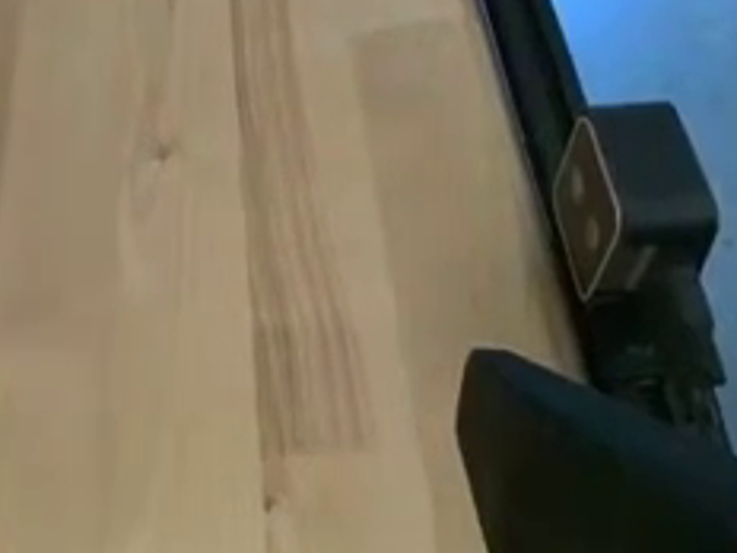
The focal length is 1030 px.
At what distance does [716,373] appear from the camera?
28.9 cm

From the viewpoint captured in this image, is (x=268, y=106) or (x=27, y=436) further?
(x=268, y=106)

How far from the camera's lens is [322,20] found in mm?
426

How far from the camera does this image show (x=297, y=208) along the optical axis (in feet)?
1.212

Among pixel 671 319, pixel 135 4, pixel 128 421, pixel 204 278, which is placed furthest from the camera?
pixel 135 4

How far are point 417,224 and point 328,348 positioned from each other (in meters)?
0.058

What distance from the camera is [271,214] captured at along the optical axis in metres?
0.368

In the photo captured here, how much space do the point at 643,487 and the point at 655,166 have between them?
0.233 meters

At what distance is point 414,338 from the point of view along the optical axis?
0.340 m

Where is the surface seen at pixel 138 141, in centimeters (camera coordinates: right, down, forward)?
(-8.9, -5.2, 38.9)

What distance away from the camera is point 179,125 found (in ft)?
1.289

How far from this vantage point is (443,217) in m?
0.367

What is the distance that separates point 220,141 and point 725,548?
331mm

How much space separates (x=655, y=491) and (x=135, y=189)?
317 mm

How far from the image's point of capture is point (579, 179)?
325mm

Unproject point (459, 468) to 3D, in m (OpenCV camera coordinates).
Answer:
(0.024, 0.055, 0.314)

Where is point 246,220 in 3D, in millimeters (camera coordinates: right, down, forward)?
(-44, -20, 367)

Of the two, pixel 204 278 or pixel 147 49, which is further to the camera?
pixel 147 49

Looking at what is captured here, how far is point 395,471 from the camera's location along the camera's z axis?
31.3cm

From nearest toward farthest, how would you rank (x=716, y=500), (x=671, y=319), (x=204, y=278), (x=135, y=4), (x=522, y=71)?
(x=716, y=500)
(x=671, y=319)
(x=204, y=278)
(x=522, y=71)
(x=135, y=4)

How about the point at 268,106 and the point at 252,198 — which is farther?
the point at 268,106

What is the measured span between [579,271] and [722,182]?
3.740ft
